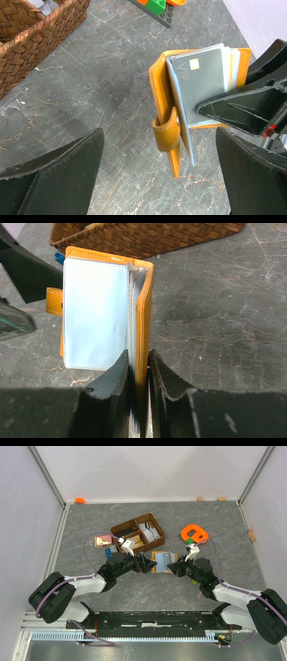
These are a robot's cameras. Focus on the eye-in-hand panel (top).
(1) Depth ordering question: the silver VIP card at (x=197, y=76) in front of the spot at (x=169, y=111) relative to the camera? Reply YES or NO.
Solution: NO
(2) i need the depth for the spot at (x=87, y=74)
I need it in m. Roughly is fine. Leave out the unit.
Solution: 0.25
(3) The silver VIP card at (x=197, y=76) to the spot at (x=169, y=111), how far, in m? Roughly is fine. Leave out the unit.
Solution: 0.06
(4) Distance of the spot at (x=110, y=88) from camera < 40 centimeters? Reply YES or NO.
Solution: YES
